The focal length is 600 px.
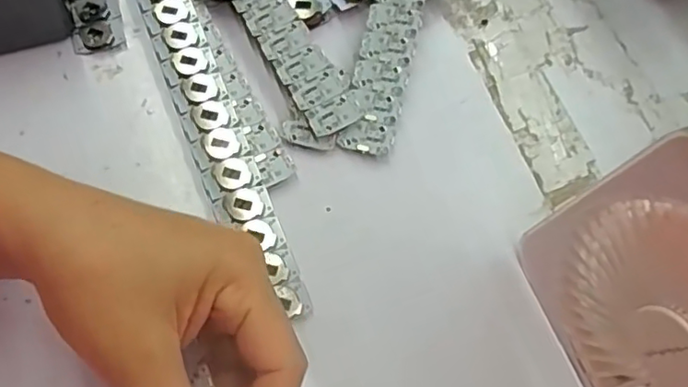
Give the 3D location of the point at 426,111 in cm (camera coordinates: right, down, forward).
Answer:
(4.3, -4.5, 34.7)

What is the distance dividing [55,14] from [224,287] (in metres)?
0.212

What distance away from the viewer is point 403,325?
31.2 cm

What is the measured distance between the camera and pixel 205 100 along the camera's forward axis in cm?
32.3

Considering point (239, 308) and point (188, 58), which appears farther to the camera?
point (188, 58)

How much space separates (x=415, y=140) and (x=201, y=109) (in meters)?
0.119

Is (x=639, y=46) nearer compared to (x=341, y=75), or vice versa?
(x=341, y=75)

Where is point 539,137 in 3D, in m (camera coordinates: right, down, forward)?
(0.105, -0.030, 0.361)

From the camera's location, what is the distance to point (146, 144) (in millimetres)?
323

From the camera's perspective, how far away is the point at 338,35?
1.180 ft

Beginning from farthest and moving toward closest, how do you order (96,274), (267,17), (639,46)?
(639,46)
(267,17)
(96,274)

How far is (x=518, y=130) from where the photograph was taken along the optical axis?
36.2 centimetres

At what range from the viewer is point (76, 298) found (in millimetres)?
189

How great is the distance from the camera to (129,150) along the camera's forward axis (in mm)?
322

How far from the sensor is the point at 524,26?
1.280ft

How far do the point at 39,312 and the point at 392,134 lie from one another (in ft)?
0.687

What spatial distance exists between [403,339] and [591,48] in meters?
0.212

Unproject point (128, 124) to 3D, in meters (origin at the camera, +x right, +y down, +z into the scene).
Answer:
(-0.123, -0.040, 0.326)

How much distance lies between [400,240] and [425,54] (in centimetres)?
10.9

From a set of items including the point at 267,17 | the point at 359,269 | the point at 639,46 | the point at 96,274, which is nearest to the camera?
the point at 96,274

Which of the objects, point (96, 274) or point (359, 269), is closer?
point (96, 274)

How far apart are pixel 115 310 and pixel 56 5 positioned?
8.13 inches

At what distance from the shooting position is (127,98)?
331 mm
